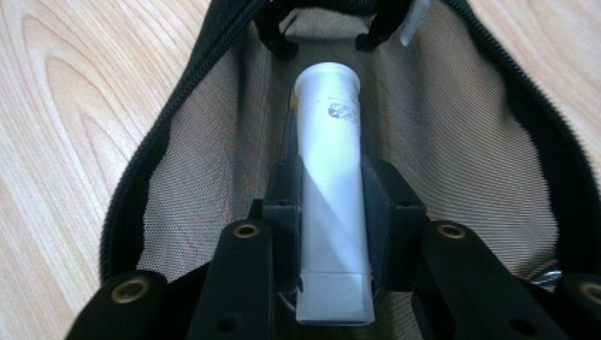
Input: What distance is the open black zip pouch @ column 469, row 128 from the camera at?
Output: 5.8 inches
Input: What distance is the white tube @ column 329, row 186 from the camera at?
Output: 3.6 inches
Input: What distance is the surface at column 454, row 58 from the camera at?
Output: 6.1 inches
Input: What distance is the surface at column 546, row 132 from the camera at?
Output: 5.7 inches
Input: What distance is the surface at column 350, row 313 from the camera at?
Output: 3.2 inches
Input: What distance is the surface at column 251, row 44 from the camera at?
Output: 5.9 inches
